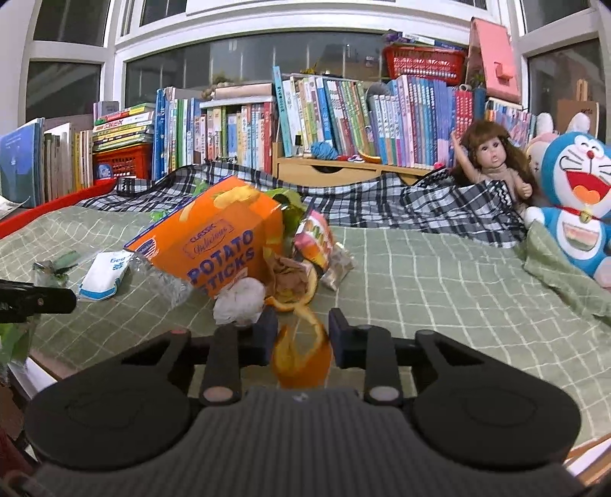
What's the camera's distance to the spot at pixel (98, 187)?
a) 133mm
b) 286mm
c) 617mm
c)
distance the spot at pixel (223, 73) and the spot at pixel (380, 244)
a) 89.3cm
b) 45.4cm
a)
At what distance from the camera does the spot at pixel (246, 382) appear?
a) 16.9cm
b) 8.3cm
a)
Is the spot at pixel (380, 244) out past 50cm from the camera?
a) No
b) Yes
a)
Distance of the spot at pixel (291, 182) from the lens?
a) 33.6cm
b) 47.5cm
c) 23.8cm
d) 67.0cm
d)
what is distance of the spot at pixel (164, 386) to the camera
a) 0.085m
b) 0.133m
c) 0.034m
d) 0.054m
d)
